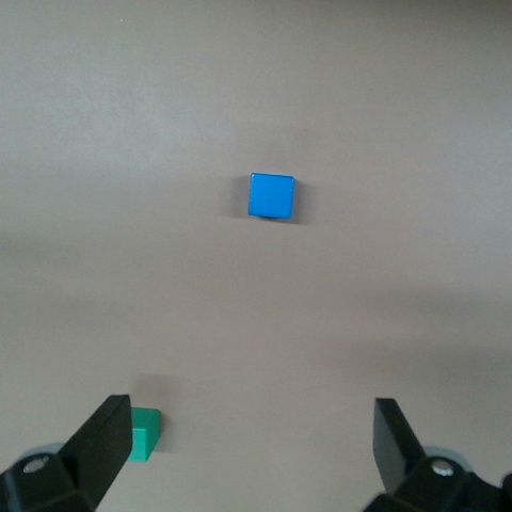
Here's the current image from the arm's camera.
gap fingertips the green cube seen at [144, 434] (inches):
17.3
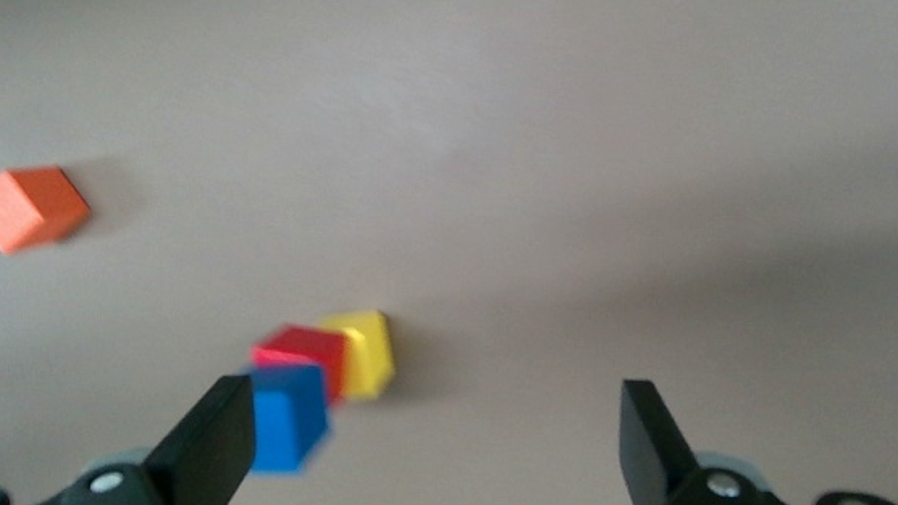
gap fingertips the yellow cube seen at [364, 350] (inches):
12.2
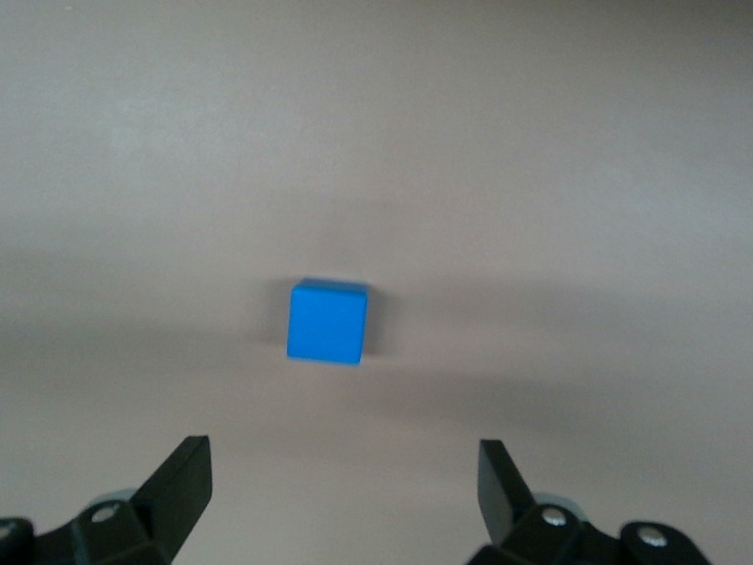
gap fingertips the blue block seen at [327, 321] (inches):
5.8
